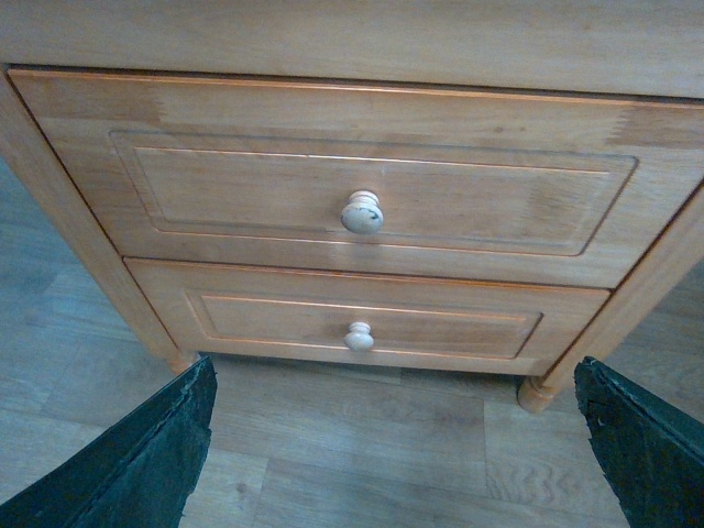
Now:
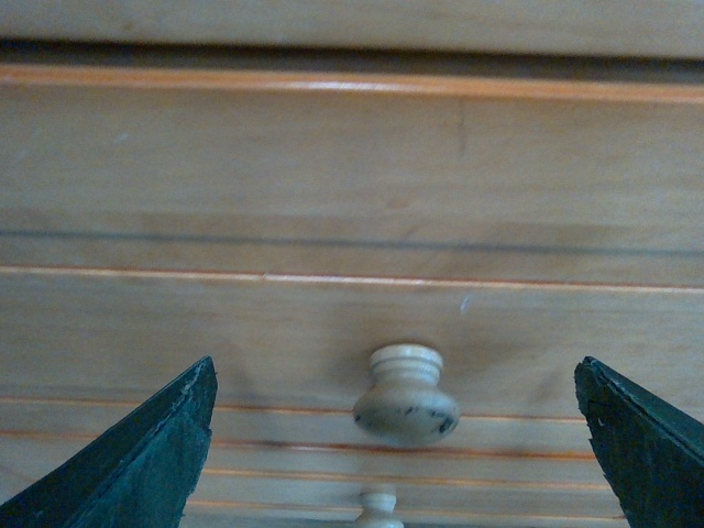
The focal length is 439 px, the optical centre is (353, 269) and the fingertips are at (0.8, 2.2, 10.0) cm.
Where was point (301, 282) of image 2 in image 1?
[321, 158]
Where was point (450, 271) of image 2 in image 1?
[376, 154]
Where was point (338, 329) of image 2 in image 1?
[335, 183]
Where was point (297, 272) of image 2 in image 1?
[320, 153]
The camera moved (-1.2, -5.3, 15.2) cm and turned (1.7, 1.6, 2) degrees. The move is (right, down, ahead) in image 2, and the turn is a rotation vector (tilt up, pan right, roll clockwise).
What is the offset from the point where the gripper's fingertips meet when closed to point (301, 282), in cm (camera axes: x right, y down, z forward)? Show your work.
Same point in image 1: (321, 158)
Lens distortion: small
With the camera's turn undone = (321, 158) rotated by (-1.7, -1.6, -2) degrees = (305, 173)
Shift in y = 173 − 282 = -109 px
Pixels from centre = 173 − 269 = -96 px
Depth = (focal length × move down − pixels from centre × move ahead) / shift = (439 × (-5.3) − (-96) × 15.2) / (-109) = (-2326.7 − (-1459.2)) / (-109) = -867.5 / (-109) = 8.0 cm
Right of the camera = (x − centre x) × depth / focal length = (301 − 353) × 8.0 / 439 = -0.9 cm
Down from the camera = (y − centre y) × depth / focal length = (282 − 269) × 8.0 / 439 = 0.2 cm
Offset = (right, down, depth) − fingertips = (-0.9, 0.2, 8.0) − (0.8, 2.2, 10.0) = (-1.7, -2.0, -2.0) cm
Would closing now pinch that exact spot? no
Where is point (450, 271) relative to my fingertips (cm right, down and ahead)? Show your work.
Same point in image 1: (376, 154)
Lens distortion: small
With the camera's turn undone = (376, 154) rotated by (-1.7, -1.6, -2) degrees = (360, 167)
Shift in y = 167 − 271 = -104 px
Pixels from centre = 167 − 269 = -102 px
Depth = (focal length × move down − pixels from centre × move ahead) / shift = (439 × (-5.3) − (-102) × 15.2) / (-104) = (-2326.7 − (-1550.4)) / (-104) = -776.3 / (-104) = 7.5 cm
Right of the camera = (x − centre x) × depth / focal length = (450 − 353) × 7.5 / 439 = 1.7 cm
Down from the camera = (y − centre y) × depth / focal length = (271 − 269) × 7.5 / 439 = 0.0 cm
Offset = (right, down, depth) − fingertips = (1.7, 0.0, 7.5) − (0.8, 2.2, 10.0) = (0.9, -2.2, -2.5) cm
Would closing now pinch that exact spot? no
